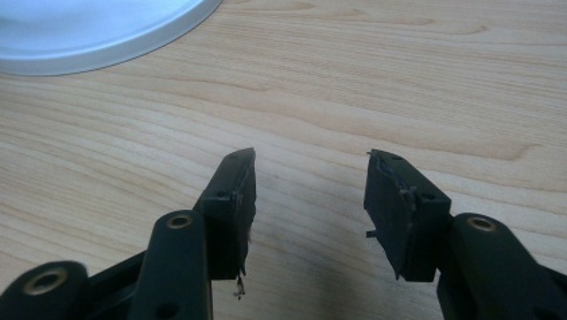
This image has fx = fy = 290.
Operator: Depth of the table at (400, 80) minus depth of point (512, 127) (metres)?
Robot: The table at (400, 80) is 0.022 m farther back.
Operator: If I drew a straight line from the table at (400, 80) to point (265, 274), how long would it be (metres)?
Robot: About 0.130 m apart.
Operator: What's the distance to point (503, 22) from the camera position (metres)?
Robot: Roughly 0.196 m from the viewpoint.
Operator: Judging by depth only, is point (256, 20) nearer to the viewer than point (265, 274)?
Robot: no
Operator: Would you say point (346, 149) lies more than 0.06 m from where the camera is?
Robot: yes
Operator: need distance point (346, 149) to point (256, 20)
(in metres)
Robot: About 0.126 m.
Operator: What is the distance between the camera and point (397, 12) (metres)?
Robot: Somewhere near 0.207 m.
